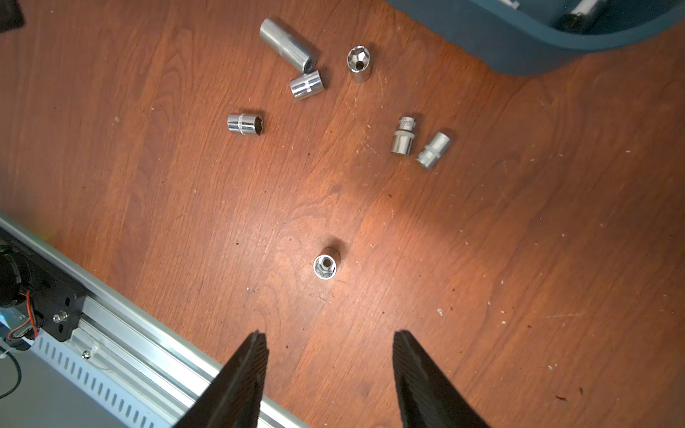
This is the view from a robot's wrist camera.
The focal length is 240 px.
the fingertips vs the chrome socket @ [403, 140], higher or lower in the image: Lower
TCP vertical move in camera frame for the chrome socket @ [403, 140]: Up
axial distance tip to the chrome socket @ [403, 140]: 0.118m
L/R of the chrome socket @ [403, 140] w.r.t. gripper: Right
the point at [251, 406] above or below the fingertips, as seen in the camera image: Below
